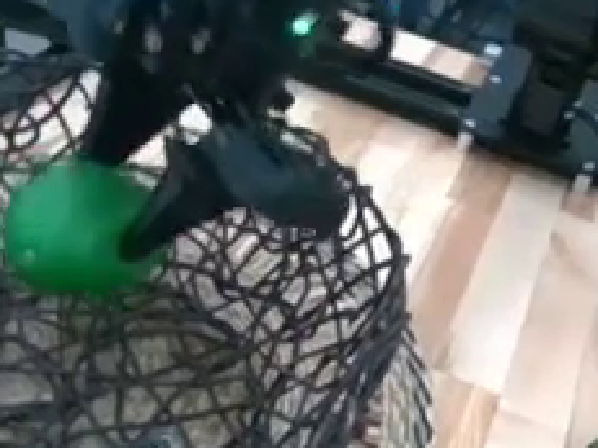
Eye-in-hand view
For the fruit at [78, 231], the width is 2.2 in.
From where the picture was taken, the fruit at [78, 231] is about 14.8 in away.
